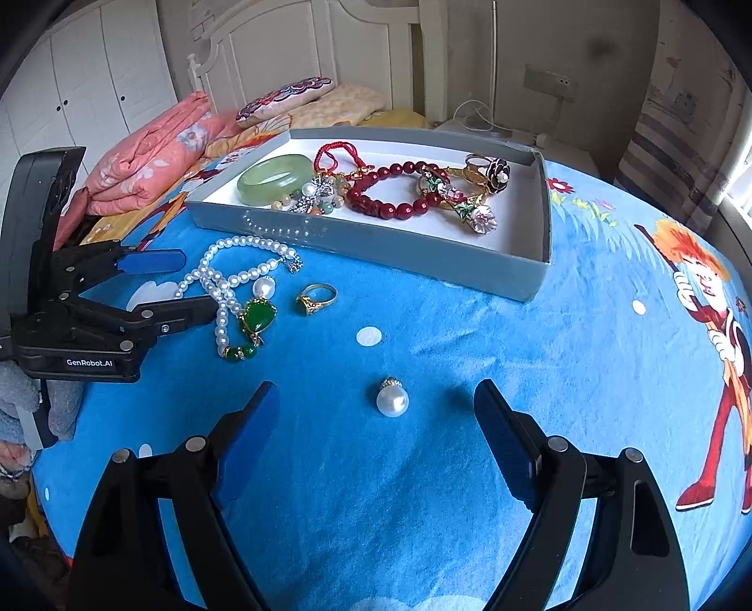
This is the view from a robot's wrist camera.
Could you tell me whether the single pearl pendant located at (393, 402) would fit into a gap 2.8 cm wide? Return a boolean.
True
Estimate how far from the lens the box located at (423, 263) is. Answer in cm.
15.8 cm
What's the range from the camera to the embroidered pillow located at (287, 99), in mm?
706 mm
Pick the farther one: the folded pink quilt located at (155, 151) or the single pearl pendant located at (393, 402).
The folded pink quilt
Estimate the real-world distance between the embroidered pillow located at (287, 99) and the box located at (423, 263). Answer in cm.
90.0 cm
